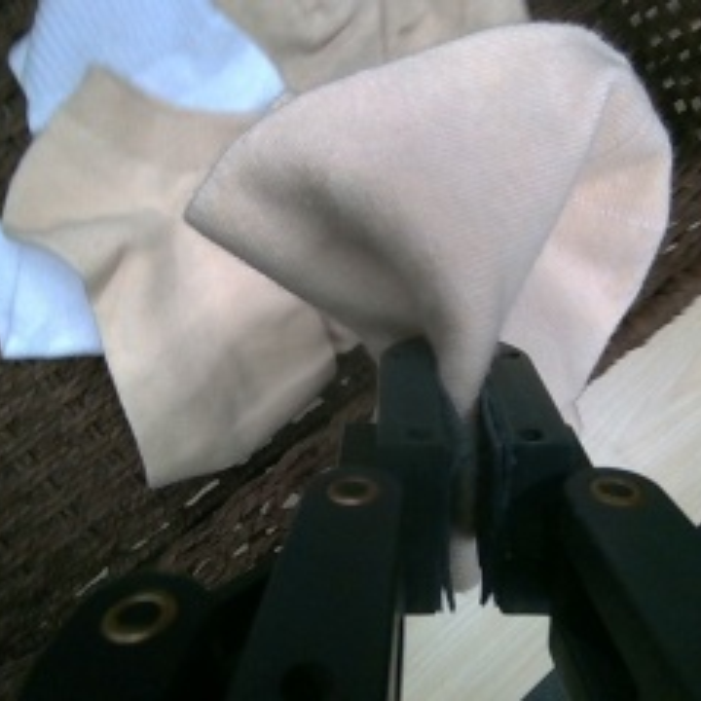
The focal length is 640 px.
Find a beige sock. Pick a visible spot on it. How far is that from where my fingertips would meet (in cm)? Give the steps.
Where the fingertips would meet: pixel (443, 392), depth ≈ 11.4 cm
Beige sock: pixel (217, 346), depth ≈ 22.9 cm
Forward = object depth - fingertip depth = 22.9 - 11.4 = 11.5 cm
Right of the fingertips ≈ -7.1 cm
Down from the fingertips ≈ -0.9 cm
Straight-line distance = √(forward² + right² + down²) = √(11.5² + (-7.1)² + (-0.9)²) = 13.5 cm
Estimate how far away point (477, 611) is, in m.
0.31
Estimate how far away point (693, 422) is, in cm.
33.8
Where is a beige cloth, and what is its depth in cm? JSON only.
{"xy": [325, 36], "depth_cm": 22.6}
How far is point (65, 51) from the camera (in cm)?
20.7
